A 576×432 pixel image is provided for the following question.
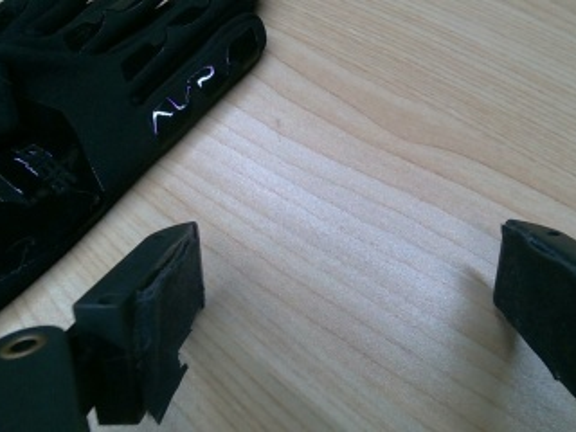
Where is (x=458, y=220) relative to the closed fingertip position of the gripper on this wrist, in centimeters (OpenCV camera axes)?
(3.4, -0.5, 0.0)

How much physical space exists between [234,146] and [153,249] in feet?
0.194

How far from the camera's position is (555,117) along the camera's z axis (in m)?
0.128

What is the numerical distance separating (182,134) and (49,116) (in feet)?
0.128

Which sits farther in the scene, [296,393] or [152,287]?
[296,393]

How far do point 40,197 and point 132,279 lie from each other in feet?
0.223

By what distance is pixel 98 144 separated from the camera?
4.81 inches

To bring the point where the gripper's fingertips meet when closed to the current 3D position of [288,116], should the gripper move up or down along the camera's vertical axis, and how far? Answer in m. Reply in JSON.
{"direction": "up", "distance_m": 0.041}

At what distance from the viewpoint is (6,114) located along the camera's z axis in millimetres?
120

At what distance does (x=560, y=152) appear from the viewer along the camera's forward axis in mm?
121

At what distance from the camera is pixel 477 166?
0.120 meters

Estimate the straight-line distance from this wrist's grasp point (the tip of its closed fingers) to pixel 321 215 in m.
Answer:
0.010

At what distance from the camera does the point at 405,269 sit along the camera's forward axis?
106 millimetres

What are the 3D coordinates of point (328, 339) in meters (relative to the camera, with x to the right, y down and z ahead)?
(0.010, 0.031, 0.098)

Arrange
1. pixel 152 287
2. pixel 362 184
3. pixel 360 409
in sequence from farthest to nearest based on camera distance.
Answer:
pixel 362 184, pixel 360 409, pixel 152 287

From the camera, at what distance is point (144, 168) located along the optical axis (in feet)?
0.412

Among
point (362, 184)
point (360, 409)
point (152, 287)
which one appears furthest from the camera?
point (362, 184)

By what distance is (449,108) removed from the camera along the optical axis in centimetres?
13.3

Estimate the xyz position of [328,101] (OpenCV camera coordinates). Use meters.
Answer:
(0.015, -0.040, 0.138)

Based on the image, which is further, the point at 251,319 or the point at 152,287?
the point at 251,319

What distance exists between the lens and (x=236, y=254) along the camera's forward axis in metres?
0.111

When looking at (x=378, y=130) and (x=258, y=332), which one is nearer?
(x=258, y=332)

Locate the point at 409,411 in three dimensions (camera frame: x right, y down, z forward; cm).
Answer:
(2.8, 4.5, 8.9)

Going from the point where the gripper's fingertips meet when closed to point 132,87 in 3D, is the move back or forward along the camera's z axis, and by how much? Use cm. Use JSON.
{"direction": "forward", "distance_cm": 1.8}

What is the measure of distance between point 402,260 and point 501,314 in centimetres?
2.9

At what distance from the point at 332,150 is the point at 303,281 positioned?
0.150ft

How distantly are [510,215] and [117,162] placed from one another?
11.9 centimetres
